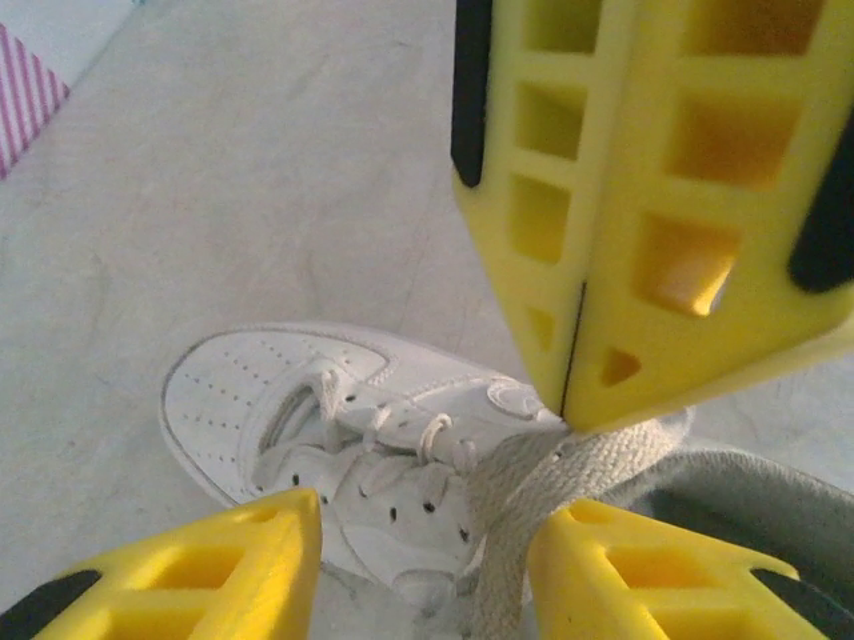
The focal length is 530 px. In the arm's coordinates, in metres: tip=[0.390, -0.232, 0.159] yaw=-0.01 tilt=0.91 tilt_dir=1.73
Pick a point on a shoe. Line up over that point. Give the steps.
Shoe: pixel (371, 419)
Spot straight below the gripper: (457, 532)
Offset right in the image ≈ -0.029 m
Offset up in the image ≈ 0.036 m
Image right, in the arm's axes = (cos(yaw), sin(yaw)) = (cos(-0.01), sin(-0.01)) = (1.000, -0.010)
Image up, in the arm's axes = (-sin(yaw), cos(yaw)) = (0.010, 1.000)
Move = offset right × image right + offset up × image up = -0.029 × (1.000, -0.010) + 0.036 × (0.010, 1.000) = (-0.029, 0.036) m
Goal = tip + move = (0.390, -0.232) + (-0.029, 0.036) = (0.361, -0.196) m
Length of the move = √((-0.029)² + 0.036²) = 0.046 m
Lined up already (within 0.02 m)? 0.046 ≥ 0.02, so no
